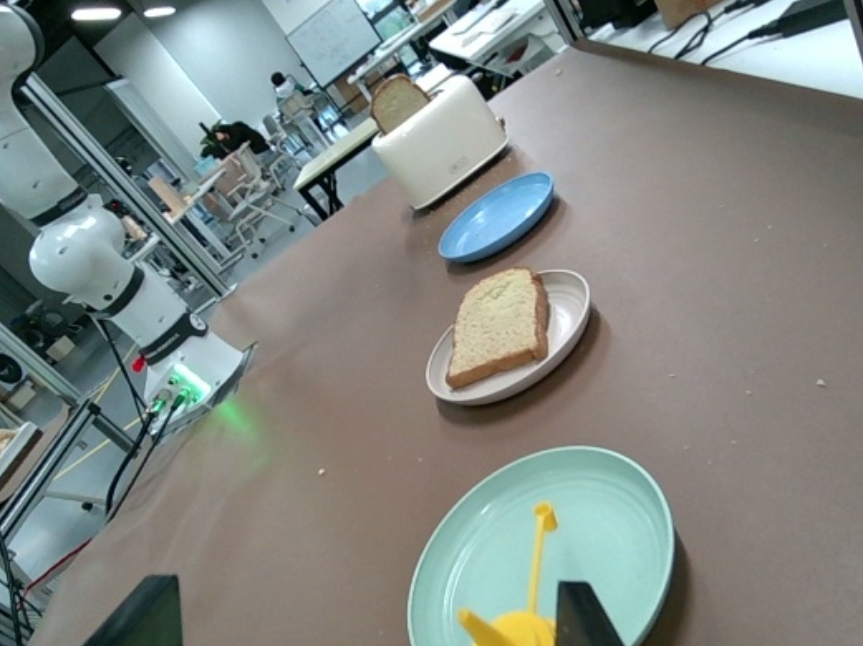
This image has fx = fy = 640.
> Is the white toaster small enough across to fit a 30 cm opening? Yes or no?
yes
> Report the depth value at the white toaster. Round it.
119 cm
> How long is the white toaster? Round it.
22 cm
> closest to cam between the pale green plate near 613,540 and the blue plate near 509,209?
the pale green plate
